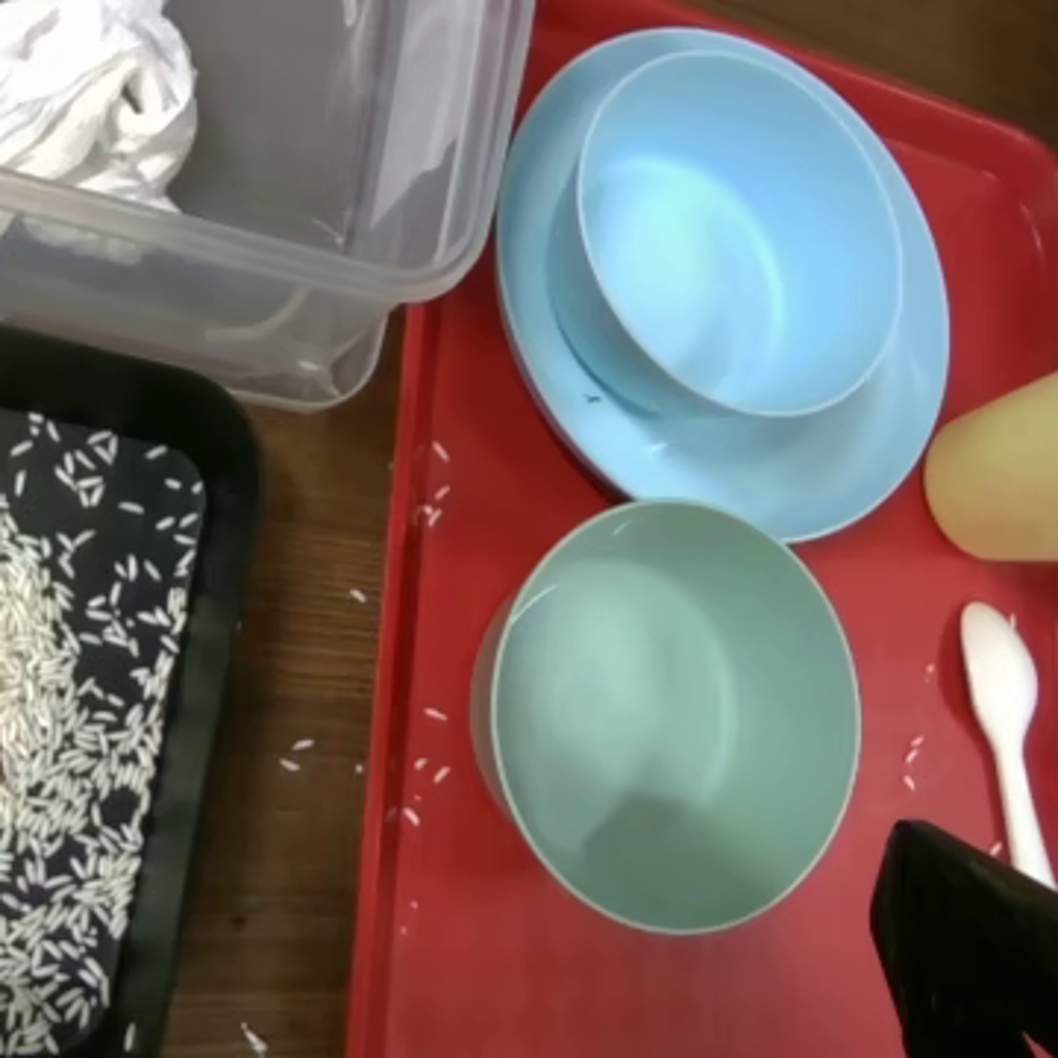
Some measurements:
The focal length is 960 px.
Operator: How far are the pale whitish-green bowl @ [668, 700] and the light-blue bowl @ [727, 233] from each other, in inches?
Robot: They're about 6.7 inches apart.
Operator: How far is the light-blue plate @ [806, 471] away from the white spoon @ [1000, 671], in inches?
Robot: It comes to 4.3 inches.
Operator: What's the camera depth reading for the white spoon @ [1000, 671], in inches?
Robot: Maybe 14.0 inches.
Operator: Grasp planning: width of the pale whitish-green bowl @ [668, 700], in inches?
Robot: It measures about 4.5 inches.
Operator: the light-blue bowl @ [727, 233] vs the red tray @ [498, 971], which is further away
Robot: That would be the light-blue bowl.
